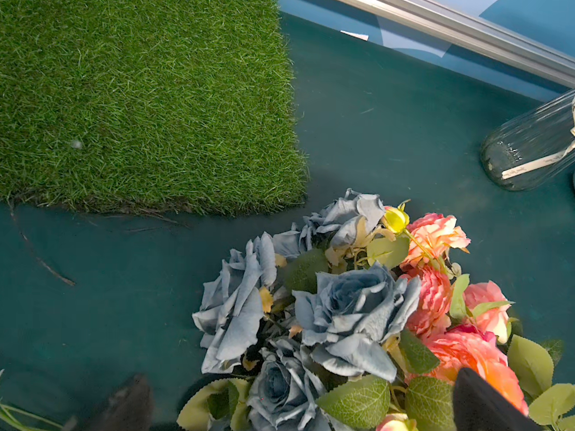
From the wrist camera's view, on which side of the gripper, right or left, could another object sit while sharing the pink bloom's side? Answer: right
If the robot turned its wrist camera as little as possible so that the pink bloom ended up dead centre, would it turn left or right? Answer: right
